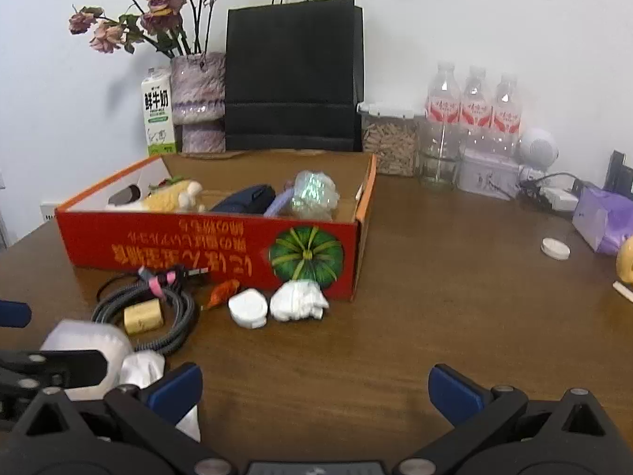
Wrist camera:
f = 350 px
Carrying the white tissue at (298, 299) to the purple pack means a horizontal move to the right in the frame.
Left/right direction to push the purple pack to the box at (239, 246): left.
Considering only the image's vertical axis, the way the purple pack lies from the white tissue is up.
